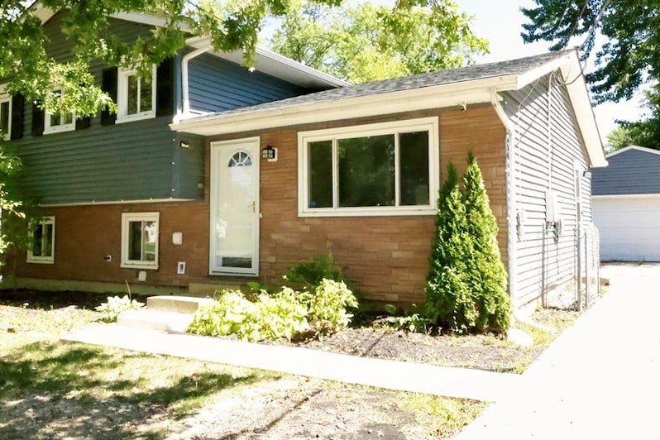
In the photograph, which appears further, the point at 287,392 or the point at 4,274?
the point at 4,274

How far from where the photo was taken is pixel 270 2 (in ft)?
18.5

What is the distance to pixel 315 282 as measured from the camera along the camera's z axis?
7.89 metres

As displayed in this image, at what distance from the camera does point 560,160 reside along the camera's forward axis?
11026 millimetres

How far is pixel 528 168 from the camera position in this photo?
8499mm

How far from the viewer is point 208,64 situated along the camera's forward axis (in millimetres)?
10554

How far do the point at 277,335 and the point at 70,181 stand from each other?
22.8 feet

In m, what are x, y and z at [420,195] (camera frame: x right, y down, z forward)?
(1.36, -0.37, 7.92)

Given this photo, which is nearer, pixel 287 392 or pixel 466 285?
pixel 287 392

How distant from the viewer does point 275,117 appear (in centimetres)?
887

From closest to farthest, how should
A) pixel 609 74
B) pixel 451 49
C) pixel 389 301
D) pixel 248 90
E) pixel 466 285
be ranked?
pixel 451 49, pixel 466 285, pixel 389 301, pixel 248 90, pixel 609 74

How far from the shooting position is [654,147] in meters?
27.5

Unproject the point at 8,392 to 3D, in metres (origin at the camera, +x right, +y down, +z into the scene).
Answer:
(-2.91, 1.56, 4.93)

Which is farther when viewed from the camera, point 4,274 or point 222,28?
point 4,274

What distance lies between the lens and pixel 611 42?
2640cm

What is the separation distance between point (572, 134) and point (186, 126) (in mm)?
8923

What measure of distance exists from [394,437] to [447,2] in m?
4.23

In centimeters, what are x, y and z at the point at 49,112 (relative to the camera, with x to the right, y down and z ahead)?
(-560, -214, 1058)

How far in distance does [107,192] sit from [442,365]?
7.85 meters

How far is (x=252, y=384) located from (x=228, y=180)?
5.58 m

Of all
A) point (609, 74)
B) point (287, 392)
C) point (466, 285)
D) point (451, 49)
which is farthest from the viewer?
point (609, 74)

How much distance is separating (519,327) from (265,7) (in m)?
5.31

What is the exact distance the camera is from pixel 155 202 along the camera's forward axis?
427 inches
